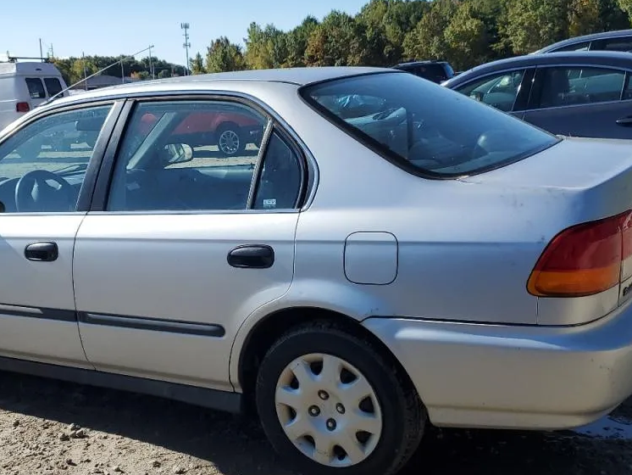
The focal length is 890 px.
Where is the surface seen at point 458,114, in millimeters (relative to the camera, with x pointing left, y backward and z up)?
(-639, -4113, 548)

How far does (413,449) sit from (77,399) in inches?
82.8

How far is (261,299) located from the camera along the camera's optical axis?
3.49 meters

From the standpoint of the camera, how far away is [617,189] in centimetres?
325

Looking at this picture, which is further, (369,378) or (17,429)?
(17,429)

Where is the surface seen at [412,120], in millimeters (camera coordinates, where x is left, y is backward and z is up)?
(-403, -3847, 493)

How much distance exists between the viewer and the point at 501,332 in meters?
3.10

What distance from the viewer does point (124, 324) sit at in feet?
12.7

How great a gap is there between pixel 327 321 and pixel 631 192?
1.20 m

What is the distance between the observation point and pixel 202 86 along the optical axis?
3.99 meters

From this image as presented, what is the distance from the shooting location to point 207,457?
392cm

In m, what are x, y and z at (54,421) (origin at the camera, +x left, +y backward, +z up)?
(1.32, -4.40, -0.93)

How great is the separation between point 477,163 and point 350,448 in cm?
123

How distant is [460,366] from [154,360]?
1.41m

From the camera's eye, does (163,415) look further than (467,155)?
Yes

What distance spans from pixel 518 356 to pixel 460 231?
0.47 meters

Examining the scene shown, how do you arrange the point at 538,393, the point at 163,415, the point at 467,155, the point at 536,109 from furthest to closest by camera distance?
the point at 536,109, the point at 163,415, the point at 467,155, the point at 538,393

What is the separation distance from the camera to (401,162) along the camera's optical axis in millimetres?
3442

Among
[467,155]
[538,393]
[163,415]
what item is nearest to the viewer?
[538,393]

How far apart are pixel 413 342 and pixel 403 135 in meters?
0.91

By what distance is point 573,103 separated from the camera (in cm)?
882

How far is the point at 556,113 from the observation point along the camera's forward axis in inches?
348

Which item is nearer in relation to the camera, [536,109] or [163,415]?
[163,415]
